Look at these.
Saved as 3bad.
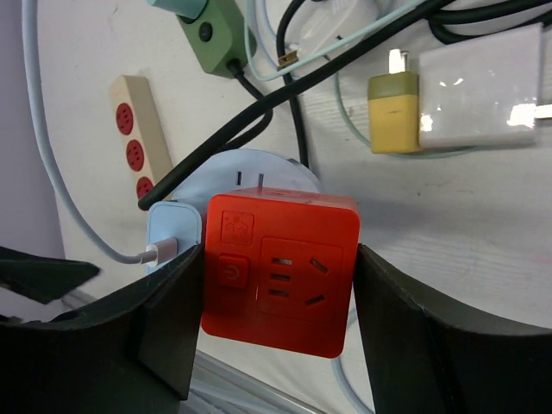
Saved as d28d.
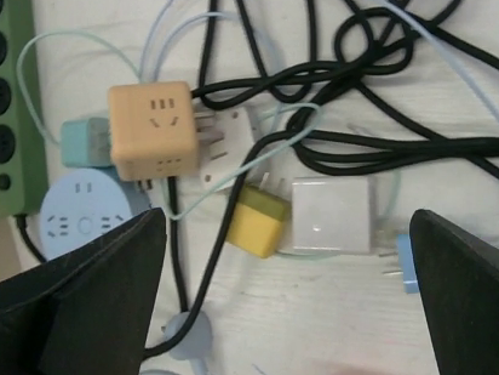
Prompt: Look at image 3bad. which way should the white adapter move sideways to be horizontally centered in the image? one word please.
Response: left

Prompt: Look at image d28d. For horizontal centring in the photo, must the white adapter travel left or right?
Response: left

